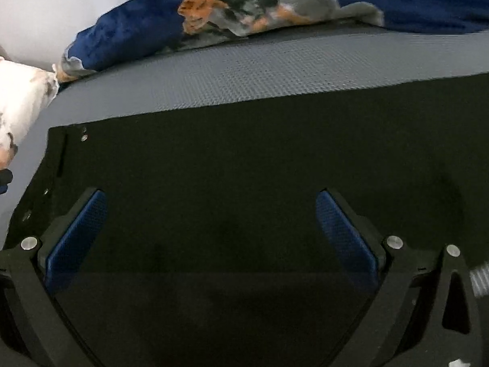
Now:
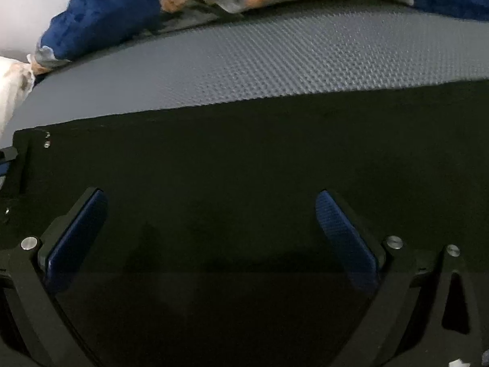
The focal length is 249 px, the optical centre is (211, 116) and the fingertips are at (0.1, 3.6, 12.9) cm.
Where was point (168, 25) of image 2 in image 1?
[187, 44]
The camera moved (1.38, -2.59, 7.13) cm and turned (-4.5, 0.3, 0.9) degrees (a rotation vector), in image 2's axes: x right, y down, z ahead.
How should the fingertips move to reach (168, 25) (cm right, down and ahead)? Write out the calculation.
Same point in image 1: (187, 44)
Lens distortion: too large to triangulate
Estimated depth ≈ 30.5 cm
Right of the camera ≈ -5.6 cm
Down from the camera ≈ -11.8 cm
Offset = (right, down, depth) - fingertips = (-5.6, -11.8, 30.5) - (0.1, 3.6, 12.9) = (-5.7, -15.4, 17.6) cm
Between the fingers? no
